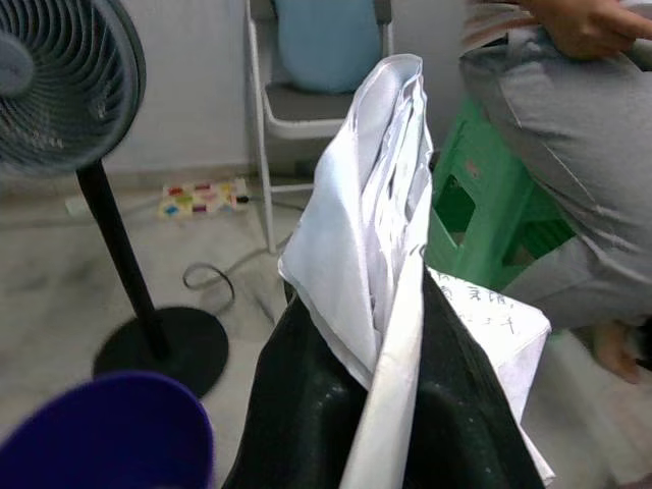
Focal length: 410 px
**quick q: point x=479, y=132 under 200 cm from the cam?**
Yep

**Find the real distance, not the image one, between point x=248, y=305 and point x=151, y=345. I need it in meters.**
0.26 m

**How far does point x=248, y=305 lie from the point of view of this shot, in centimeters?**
106 cm

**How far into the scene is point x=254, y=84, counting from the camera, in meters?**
1.16 m

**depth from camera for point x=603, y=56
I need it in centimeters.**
55 cm

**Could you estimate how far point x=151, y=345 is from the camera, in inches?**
35 in

